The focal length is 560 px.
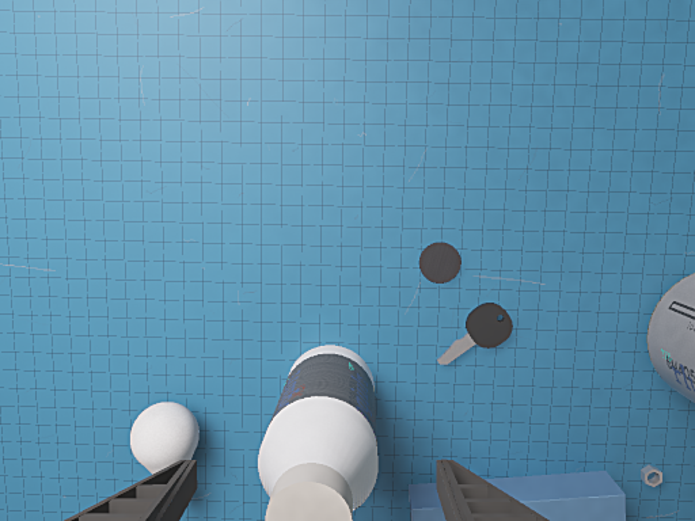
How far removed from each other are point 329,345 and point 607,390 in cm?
15.8

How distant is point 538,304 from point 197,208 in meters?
0.195

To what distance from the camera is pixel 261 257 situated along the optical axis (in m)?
0.309

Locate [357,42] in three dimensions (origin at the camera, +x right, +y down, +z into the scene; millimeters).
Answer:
(5, -114, 291)

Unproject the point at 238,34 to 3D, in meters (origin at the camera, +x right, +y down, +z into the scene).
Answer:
(-0.057, -0.118, 0.293)

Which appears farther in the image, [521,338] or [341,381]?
[521,338]

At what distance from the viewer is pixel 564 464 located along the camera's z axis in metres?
0.321

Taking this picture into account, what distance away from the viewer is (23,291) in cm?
31.6

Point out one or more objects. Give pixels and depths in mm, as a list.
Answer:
- coin (440,262): 304 mm
- key (481,331): 308 mm
- bottle (321,438): 215 mm
- nut (654,479): 318 mm
- bulb (164,436): 290 mm

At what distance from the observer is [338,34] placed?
0.291 m

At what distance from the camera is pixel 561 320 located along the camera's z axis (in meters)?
0.309

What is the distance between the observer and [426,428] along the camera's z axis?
1.050 feet

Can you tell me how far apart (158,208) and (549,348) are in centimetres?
23.0

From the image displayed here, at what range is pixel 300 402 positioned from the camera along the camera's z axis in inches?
9.33

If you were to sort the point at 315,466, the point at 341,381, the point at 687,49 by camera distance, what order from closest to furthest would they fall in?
the point at 315,466
the point at 341,381
the point at 687,49

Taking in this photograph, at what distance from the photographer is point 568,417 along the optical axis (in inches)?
12.46

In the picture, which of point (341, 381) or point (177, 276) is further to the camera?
point (177, 276)

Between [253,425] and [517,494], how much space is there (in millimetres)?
152
